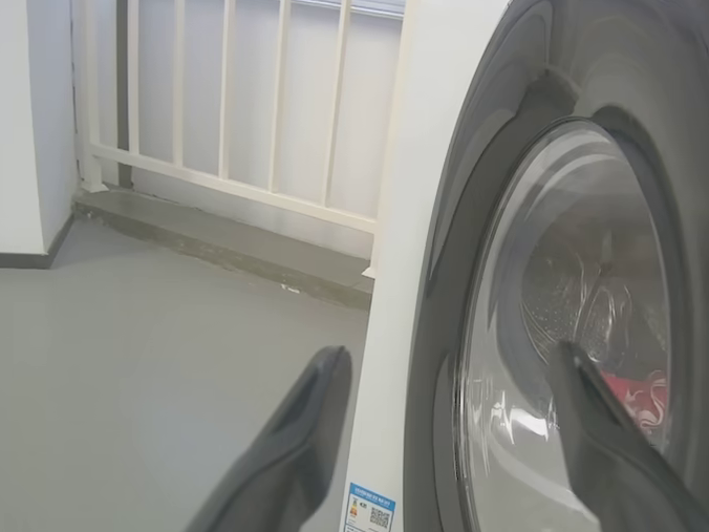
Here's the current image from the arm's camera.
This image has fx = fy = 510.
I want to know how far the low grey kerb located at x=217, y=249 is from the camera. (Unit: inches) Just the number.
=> 70
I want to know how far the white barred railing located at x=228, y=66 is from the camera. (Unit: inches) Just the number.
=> 66
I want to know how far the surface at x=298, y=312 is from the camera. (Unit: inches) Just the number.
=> 61
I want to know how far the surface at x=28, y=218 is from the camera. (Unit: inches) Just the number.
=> 65
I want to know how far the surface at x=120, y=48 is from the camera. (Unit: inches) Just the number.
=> 74
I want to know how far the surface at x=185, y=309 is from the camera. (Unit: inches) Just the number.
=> 59
